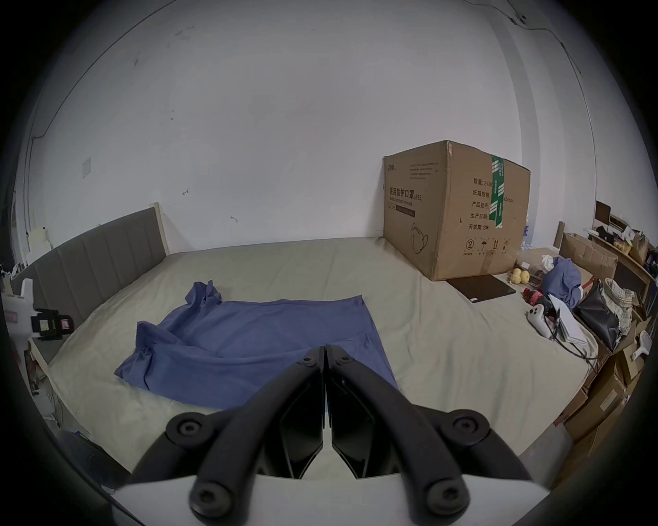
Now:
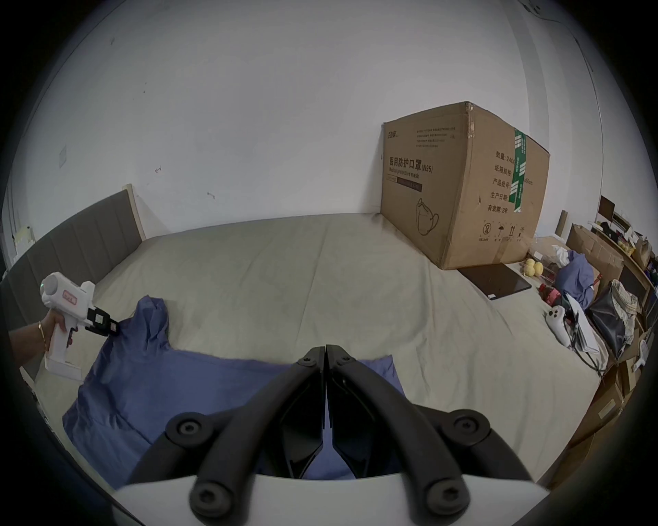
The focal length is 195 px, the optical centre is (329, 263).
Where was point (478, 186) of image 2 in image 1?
[458, 209]
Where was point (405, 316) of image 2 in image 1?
[397, 313]
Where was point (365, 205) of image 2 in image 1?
[370, 229]
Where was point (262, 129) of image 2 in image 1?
[280, 163]
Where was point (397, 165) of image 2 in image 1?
[395, 194]
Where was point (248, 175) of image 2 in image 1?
[268, 203]
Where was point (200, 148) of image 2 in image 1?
[225, 176]
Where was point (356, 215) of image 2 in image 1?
[362, 239]
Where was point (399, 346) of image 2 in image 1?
[391, 332]
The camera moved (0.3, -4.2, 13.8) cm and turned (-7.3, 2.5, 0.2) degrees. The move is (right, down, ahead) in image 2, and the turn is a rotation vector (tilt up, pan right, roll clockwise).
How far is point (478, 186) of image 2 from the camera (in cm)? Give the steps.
In image 1: (458, 209)
Lens distortion: too large to triangulate
Depth ≈ 41.0 cm
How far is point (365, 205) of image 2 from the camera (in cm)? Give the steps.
In image 1: (370, 229)
Lens distortion: small
Without the rotation = (370, 229) rotated by (7.3, -2.5, -0.2) degrees = (362, 203)
Disparity in x = 362 - 365 = -3 px, too small to triangulate
Depth ≈ 104.2 cm
